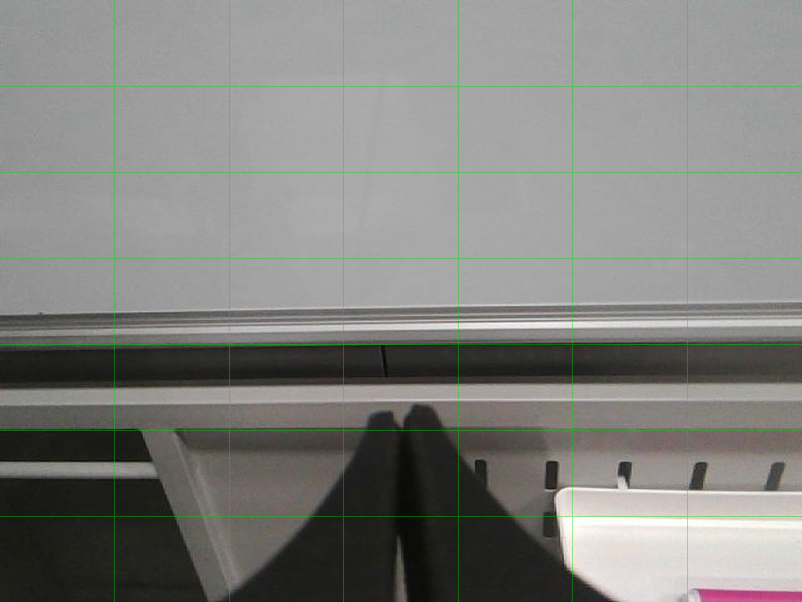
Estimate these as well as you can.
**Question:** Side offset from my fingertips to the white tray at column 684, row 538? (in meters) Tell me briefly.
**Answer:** Best guess: 0.161 m right.

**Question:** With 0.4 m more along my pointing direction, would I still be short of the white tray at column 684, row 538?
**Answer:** no

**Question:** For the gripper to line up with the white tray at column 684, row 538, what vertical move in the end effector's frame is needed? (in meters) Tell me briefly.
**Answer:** Target offset 0.187 m down.

